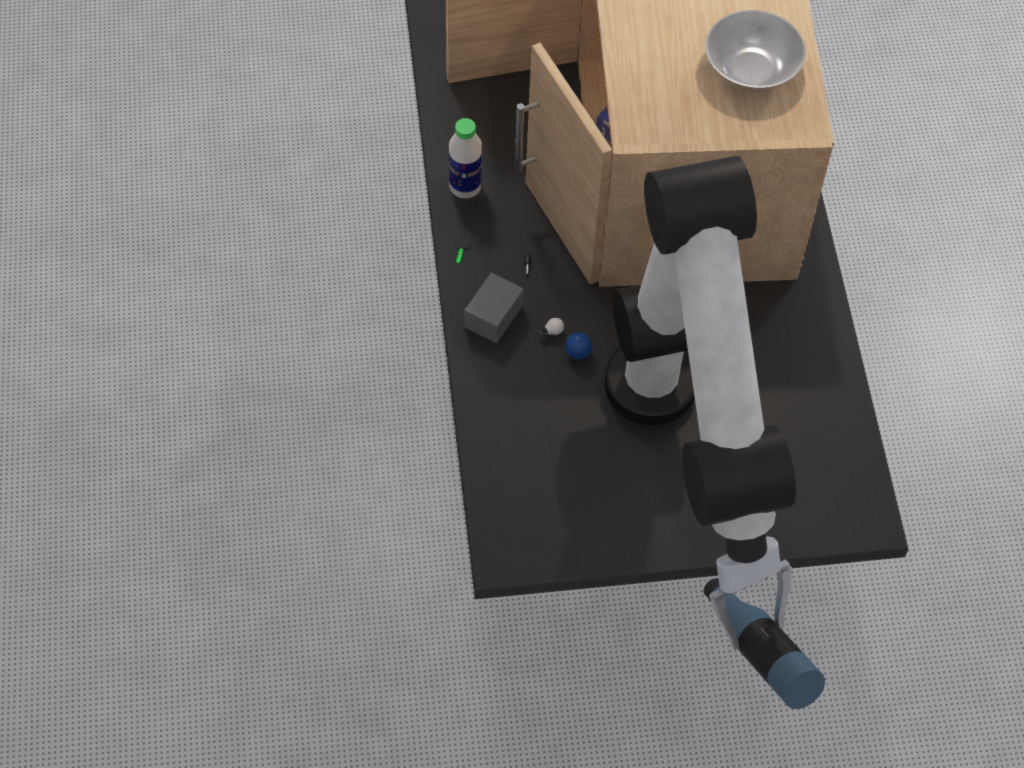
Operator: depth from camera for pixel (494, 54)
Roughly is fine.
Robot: 3.1m.
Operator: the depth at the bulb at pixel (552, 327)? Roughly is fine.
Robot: 2.9m.
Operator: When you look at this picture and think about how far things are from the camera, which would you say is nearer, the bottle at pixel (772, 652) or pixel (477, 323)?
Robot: The bottle at pixel (772, 652).
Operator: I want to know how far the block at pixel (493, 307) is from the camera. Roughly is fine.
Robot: 2.9m.
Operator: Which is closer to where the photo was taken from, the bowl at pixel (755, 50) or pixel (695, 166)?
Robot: Pixel (695, 166).
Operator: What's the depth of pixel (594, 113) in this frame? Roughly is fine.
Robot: 3.1m.
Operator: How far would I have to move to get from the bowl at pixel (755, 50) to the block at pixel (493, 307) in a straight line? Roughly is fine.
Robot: 0.5m.
